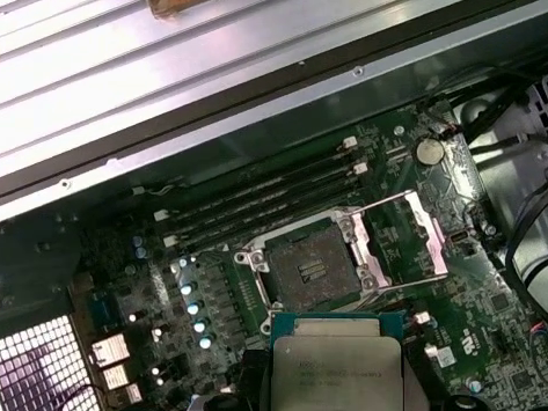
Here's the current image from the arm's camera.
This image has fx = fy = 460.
Query: What's the camera's distance to the spot at pixel (95, 130)?
[a] 38 centimetres [b] 24 centimetres [c] 58 centimetres
Result: [a] 38 centimetres
Query: Can you tell me which is farther away, the spot at pixel (37, 196) or the spot at pixel (53, 357)?
[a] the spot at pixel (53, 357) [b] the spot at pixel (37, 196)
Result: [a] the spot at pixel (53, 357)
Query: How far apart are the spot at pixel (386, 197) and the spot at pixel (106, 346) in real space, point to point?
[a] 45 centimetres [b] 11 centimetres [c] 22 centimetres
Result: [c] 22 centimetres
